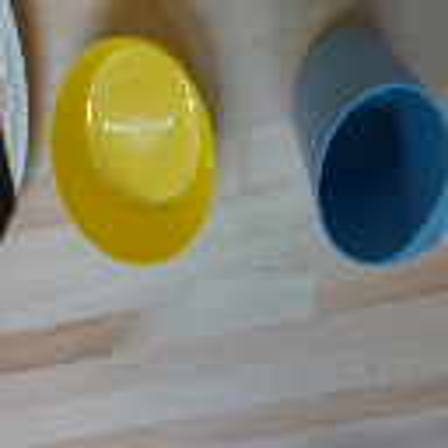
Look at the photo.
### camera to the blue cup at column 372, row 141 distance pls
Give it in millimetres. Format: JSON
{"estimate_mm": 348}

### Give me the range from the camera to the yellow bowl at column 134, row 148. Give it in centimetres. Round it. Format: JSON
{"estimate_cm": 35}

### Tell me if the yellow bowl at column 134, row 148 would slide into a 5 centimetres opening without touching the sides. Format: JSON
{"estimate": false}

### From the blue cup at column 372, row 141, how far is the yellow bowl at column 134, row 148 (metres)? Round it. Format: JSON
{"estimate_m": 0.19}

